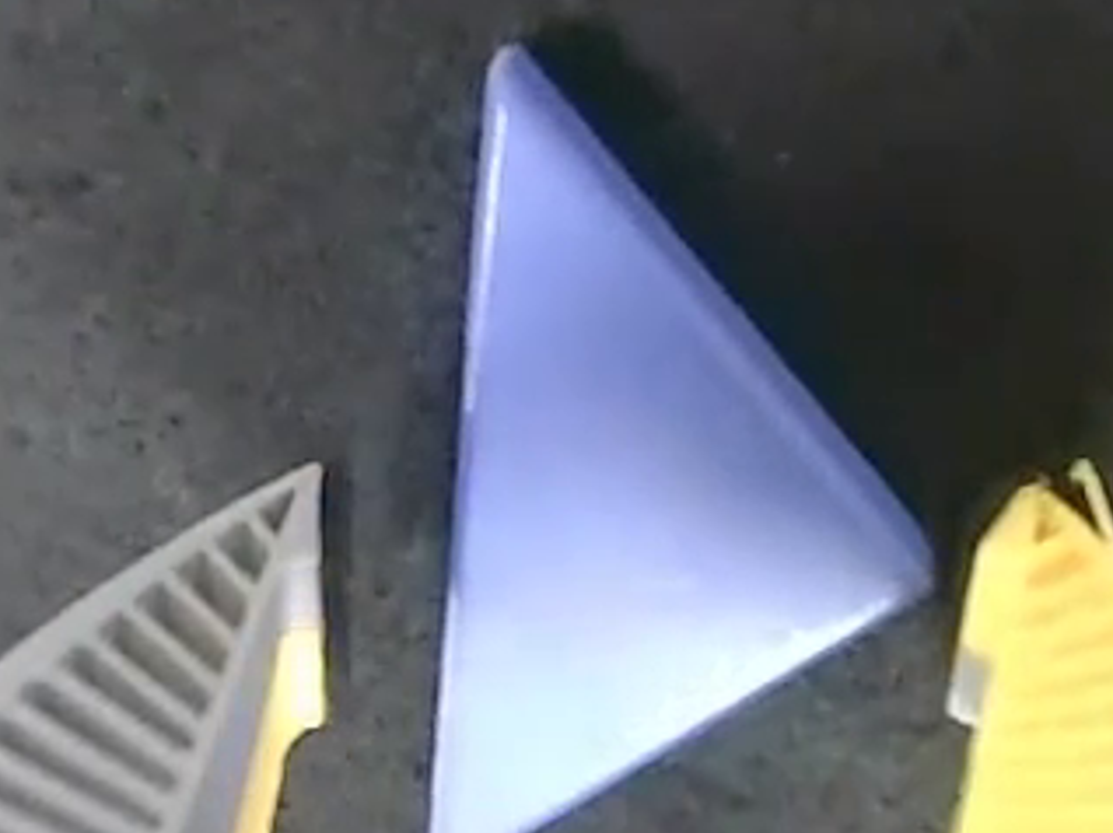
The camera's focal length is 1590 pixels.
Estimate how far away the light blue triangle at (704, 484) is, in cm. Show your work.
True size ~ 2.7 cm
Opposite edges: (459, 465), (892, 499)
Apparent size = sqrt((892 - 459)**2 + (499 - 465)**2) = 434 px
Distance from the camera = focal length * true size / apparent size = 1590 * 2.7 / 434 = 9.9 cm
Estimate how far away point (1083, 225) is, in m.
0.093
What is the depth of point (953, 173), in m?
0.093
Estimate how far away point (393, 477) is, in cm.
10.7
